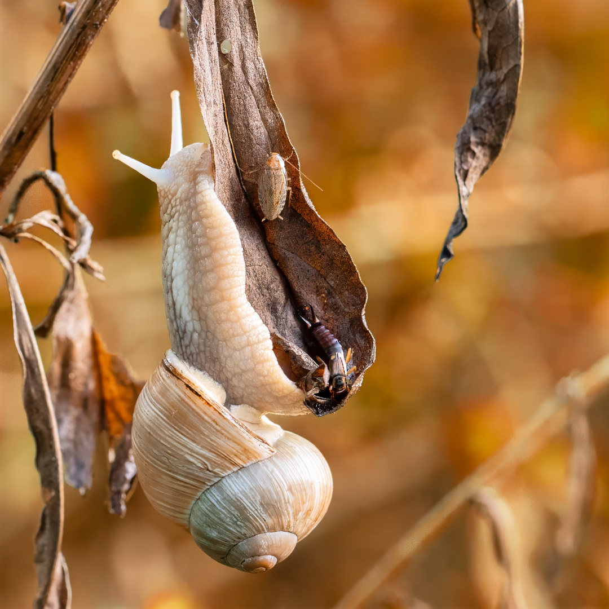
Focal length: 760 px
Distance from camera: which is greater, the surface at (245, 109) or the hanging leaf at pixel (117, 422)? Answer: the hanging leaf at pixel (117, 422)
Depth to the withered leaf at pixel (75, 382), please. (in metres) A rough figure will do. Answer: approximately 0.12 m
Estimate the camera's range to the surface at (348, 360). (in metres) A rough figure will do. Answer: approximately 0.10 m
How far off is the surface at (202, 330) from whoever took this picture, in metres? A rough figure will do. Answer: approximately 0.10 m
How far is the surface at (337, 389) from where the picture was taken, in metres? A rough figure will do. Answer: approximately 0.10 m
How far from the withered leaf at pixel (75, 382) is the hanging leaf at pixel (117, 422), in metres? A rough figure will do. Answer: approximately 0.01 m
